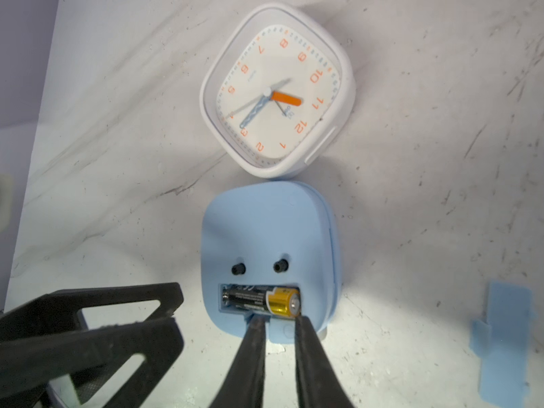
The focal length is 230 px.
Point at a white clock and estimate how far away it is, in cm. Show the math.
Pixel: (278, 84)
Endpoints: (223, 47), (333, 139)
Size in the image = sqrt((333 - 223)**2 + (139 - 47)**2) = 143 px
Actual size ~ 9.4 cm
Depth = focal length * actual size / size in the image = 230 * 9.4 / 143 = 15.1 cm
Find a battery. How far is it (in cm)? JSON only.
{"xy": [276, 301], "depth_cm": 12.5}
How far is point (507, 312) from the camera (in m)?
0.118
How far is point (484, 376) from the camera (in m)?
0.120
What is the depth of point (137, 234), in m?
0.252
